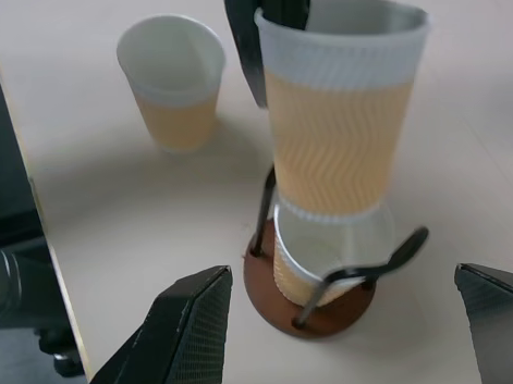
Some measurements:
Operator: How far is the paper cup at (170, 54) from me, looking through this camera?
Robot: Approx. 32.9cm
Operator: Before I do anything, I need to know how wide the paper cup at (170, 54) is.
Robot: Approx. 6.8cm
